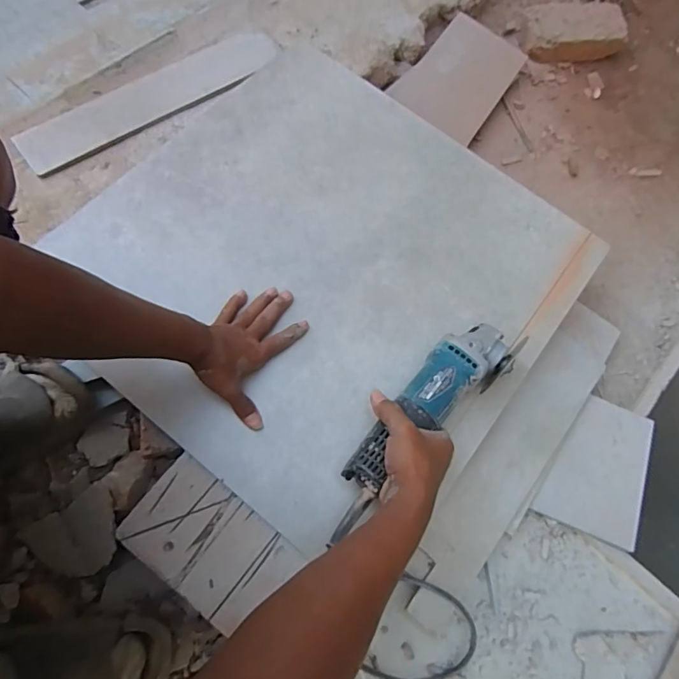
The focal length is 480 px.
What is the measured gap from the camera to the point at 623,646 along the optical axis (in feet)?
1.905

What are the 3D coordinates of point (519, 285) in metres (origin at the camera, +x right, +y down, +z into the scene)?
(0.249, -0.075, 0.662)

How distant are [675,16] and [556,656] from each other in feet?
4.075

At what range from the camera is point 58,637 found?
1.594 feet

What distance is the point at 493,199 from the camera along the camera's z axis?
27.85 inches

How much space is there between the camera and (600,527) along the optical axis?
0.610m

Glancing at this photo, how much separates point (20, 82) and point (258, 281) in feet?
2.469

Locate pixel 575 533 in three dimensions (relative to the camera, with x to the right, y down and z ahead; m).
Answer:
(0.309, 0.254, 0.626)

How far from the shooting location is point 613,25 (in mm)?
908

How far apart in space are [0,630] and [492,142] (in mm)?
983

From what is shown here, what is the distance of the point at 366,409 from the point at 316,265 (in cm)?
20.5

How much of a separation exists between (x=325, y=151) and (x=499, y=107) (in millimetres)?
397

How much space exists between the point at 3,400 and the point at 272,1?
2.541 ft

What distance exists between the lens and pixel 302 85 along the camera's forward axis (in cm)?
75.9

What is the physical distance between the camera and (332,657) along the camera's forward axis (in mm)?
320

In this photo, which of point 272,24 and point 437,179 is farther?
point 272,24

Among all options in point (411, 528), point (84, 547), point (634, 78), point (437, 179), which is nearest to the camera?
point (411, 528)

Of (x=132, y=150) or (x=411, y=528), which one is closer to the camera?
(x=411, y=528)

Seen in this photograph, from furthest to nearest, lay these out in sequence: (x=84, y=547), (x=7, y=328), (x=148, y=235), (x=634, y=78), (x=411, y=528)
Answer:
1. (x=634, y=78)
2. (x=148, y=235)
3. (x=84, y=547)
4. (x=411, y=528)
5. (x=7, y=328)

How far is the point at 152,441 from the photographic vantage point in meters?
0.574

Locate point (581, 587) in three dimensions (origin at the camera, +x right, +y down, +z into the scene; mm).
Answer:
(308, 315, 607)

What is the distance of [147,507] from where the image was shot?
0.528 m

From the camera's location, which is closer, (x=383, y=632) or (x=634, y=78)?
(x=383, y=632)
